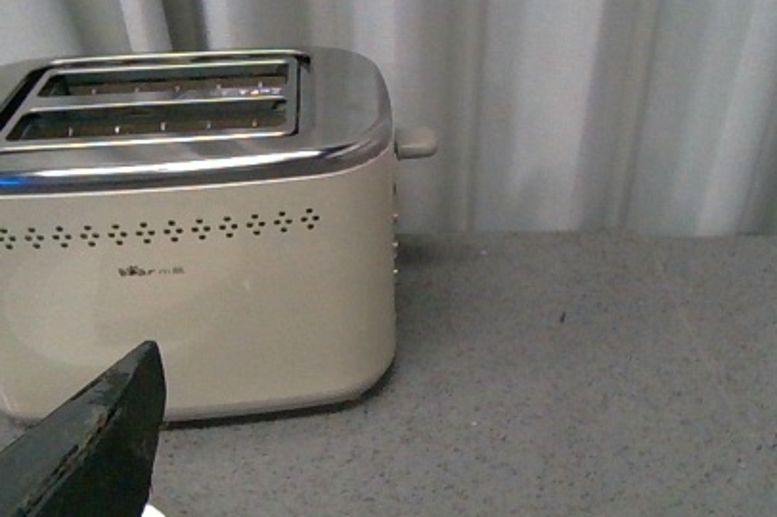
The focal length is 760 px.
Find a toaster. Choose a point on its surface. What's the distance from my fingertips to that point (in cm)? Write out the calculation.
Where the fingertips would meet: pixel (459, 362), depth ~ 10.0 cm
Toaster: pixel (192, 202), depth ~ 36.2 cm
Forward = object depth - fingertip depth = 36.2 - 10.0 = 26.2 cm
Right of the fingertips ~ -10.6 cm
Down from the fingertips ~ -1.7 cm
Total distance = sqrt(forward**2 + right**2 + down**2) = sqrt(26.2**2 + (-10.6)**2 + (-1.7)**2) = 28.3 cm
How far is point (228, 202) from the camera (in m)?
0.365
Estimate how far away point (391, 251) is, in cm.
42.9
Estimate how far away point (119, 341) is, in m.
0.404
